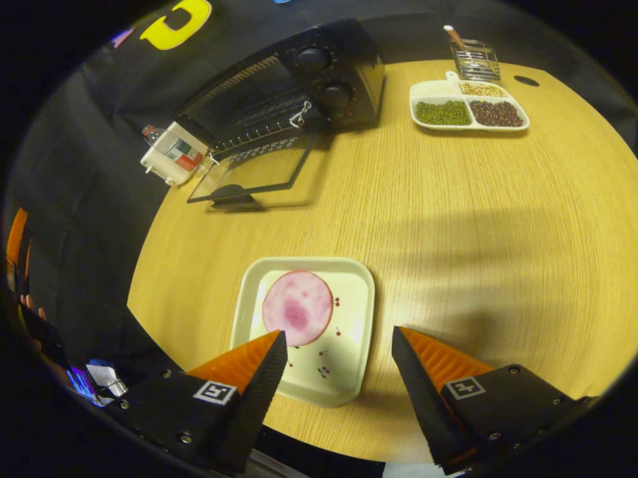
The spot at pixel (269, 355) or the spot at pixel (477, 233), farther from camera?
It would be the spot at pixel (477, 233).
Of the two, the spot at pixel (321, 280) and the spot at pixel (373, 324), which is closest to the camera?
It looks like the spot at pixel (373, 324) is nearer.
How far away from the viewer does the plate at pixel (352, 333) sit? In inches, please.
7 inches.
Depth of the spot at pixel (288, 87) from the viewer? In inches, please.
That's 13 inches.
The spot at pixel (327, 261) is how far from the camera? In inches, please.
About 8 inches from the camera.
